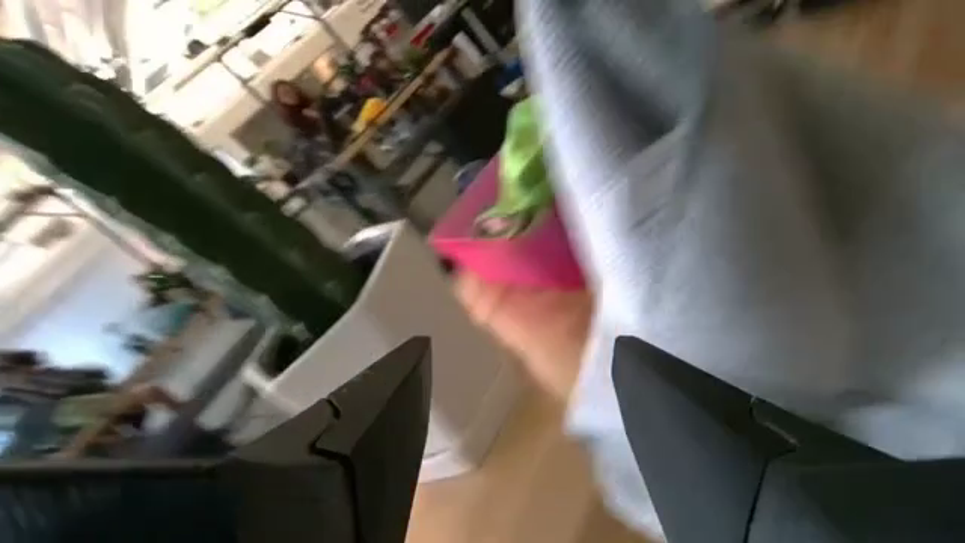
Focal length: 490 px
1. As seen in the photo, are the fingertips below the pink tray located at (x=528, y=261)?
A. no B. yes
B.
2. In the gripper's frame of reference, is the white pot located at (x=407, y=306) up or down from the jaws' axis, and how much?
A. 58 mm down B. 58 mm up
A.
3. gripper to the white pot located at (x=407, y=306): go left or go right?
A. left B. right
A.
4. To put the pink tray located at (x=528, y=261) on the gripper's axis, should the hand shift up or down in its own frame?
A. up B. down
B.
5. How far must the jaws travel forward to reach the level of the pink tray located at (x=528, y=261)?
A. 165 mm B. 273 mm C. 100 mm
B.
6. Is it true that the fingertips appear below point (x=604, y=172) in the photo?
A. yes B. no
A.
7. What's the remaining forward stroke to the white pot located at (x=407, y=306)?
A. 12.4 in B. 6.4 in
B.
